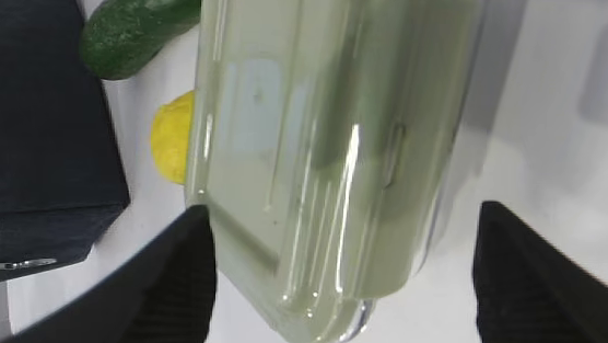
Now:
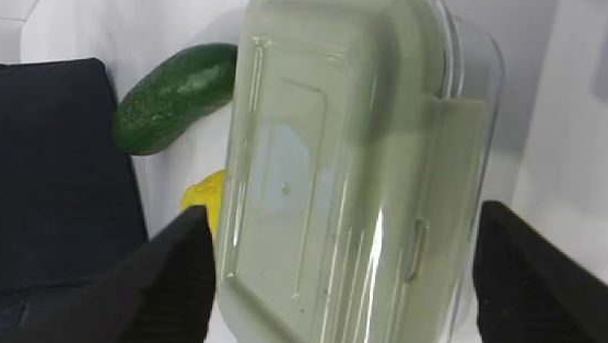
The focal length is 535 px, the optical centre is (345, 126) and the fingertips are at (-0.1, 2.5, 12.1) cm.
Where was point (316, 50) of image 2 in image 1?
out of view
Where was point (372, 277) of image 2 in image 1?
[347, 184]
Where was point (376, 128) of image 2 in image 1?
[355, 22]
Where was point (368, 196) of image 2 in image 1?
[345, 98]
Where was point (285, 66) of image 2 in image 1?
out of view
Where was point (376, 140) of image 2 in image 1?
[354, 36]
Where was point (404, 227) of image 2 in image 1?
[382, 130]
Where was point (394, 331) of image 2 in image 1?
[369, 241]
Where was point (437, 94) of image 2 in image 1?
out of view
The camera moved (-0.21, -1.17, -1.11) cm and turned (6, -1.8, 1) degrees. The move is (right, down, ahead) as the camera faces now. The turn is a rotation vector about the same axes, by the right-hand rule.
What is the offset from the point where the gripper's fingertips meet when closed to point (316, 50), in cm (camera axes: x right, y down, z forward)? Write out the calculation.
Same point in image 1: out of view, so can't triangulate
Depth ≈ 16.1 cm
Right of the camera = (x − centre x) × depth / focal length = (316 − 345) × 16.1 / 535 = -0.9 cm
Down from the camera = (y − centre y) × depth / focal length = (50 − 126) × 16.1 / 535 = -2.3 cm
From the fingertips = (right, down, depth) − fingertips = (-0.9, -2.3, 16.1) − (-0.1, 2.5, 12.1) = (-0.8, -4.8, 4.0) cm
Between the fingers? no
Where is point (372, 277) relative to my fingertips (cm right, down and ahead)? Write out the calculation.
Same point in image 1: (347, 184)
Lens distortion: small
Corrected for the turn = (347, 184) rotated by (-6, 1.8, -1) degrees = (366, 241)
Disparity in y = 241 − 277 = -36 px
Pixels from centre = 241 − 126 = 115 px
Depth = (focal length × move down − pixels from centre × move ahead) / disparity = (535 × (-1.17) − 115 × (-1.11)) / (-36) = (-625.95 − (-127.65)) / (-36) = -498.3 / (-36) = 13.8 cm
Right of the camera = (x − centre x) × depth / focal length = (372 − 345) × 13.8 / 535 = 0.7 cm
Down from the camera = (y − centre y) × depth / focal length = (277 − 126) × 13.8 / 535 = 3.9 cm
From the fingertips = (right, down, depth) − fingertips = (0.7, 3.9, 13.8) − (-0.1, 2.5, 12.1) = (0.8, 1.4, 1.7) cm
Between the fingers? no
